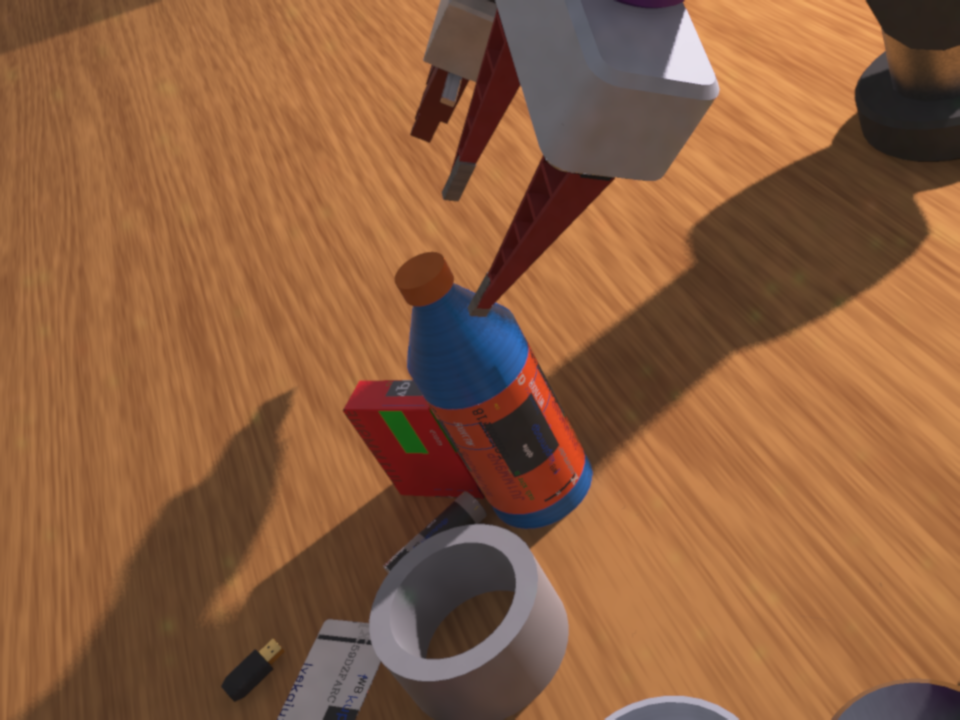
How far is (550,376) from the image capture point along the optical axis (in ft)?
2.628

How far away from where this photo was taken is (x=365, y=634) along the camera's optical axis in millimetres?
697

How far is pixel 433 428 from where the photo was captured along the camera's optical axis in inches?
27.55

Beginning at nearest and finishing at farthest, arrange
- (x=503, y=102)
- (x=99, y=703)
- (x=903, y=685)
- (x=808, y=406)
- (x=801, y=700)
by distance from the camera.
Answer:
(x=903, y=685) < (x=503, y=102) < (x=801, y=700) < (x=808, y=406) < (x=99, y=703)

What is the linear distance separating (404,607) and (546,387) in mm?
151

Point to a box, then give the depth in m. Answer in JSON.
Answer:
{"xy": [408, 440], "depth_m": 0.720}

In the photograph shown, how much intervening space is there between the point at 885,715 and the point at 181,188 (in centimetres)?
104.8

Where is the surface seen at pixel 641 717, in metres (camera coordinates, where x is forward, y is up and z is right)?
(0.501, -0.157, 0.071)

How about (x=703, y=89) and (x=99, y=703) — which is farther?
(x=99, y=703)

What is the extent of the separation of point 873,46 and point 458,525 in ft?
1.777

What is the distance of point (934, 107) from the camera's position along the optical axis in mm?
786

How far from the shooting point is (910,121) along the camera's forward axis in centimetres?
78.6

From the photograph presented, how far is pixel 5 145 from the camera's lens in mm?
1647

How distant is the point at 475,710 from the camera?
60.7cm

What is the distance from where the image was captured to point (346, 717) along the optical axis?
657 mm

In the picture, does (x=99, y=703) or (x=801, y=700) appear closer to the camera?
(x=801, y=700)

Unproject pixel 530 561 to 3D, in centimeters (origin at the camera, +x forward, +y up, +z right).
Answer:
(62.2, -11.0, 2.8)

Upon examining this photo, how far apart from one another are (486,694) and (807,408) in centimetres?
25.8

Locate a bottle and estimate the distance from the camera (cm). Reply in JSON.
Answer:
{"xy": [491, 399], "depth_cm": 63.4}
